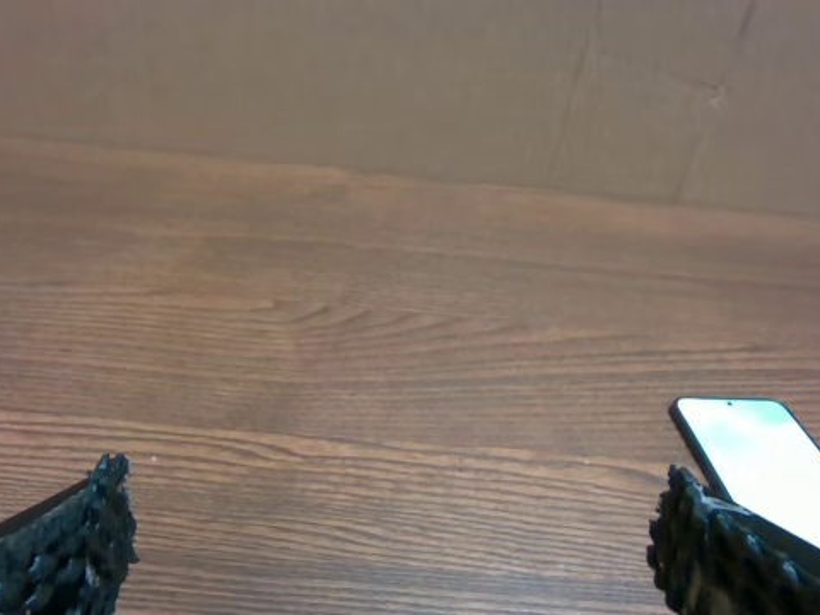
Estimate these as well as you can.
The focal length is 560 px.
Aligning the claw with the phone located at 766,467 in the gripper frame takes 207 mm to the right and 145 mm down.
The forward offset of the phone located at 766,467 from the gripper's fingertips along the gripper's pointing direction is 170 mm.
